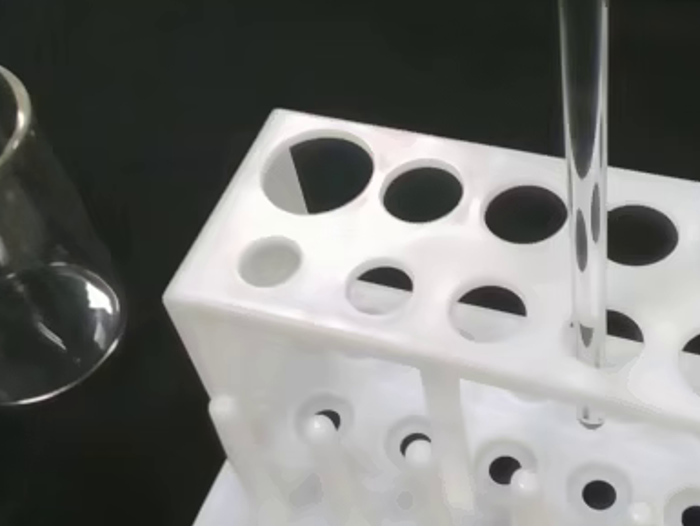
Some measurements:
Quick check: how far is pixel column 37, row 71 from pixel column 431, row 37, in centimetres? Roughly is fine.
17 cm

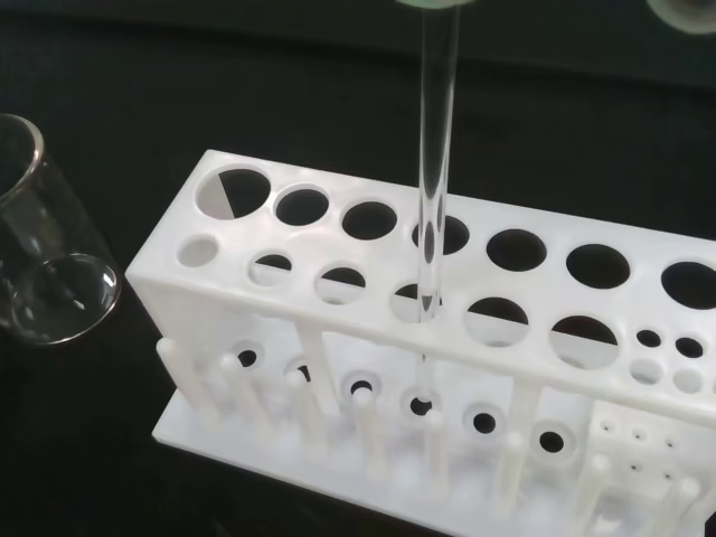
Quick check: how far is pixel column 562, row 517 from pixel column 365, row 158, in centimetres? Roughly is fine.
23 cm

